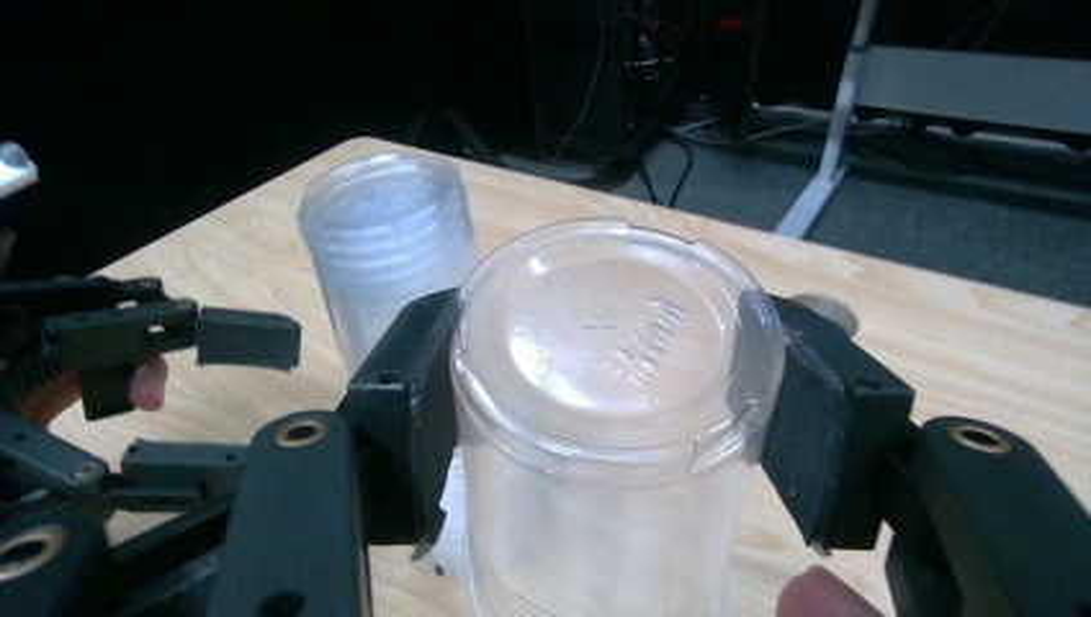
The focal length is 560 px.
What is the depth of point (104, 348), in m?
0.209
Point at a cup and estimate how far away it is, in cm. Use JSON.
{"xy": [384, 212], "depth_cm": 15.4}
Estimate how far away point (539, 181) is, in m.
0.548
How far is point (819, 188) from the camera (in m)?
1.554
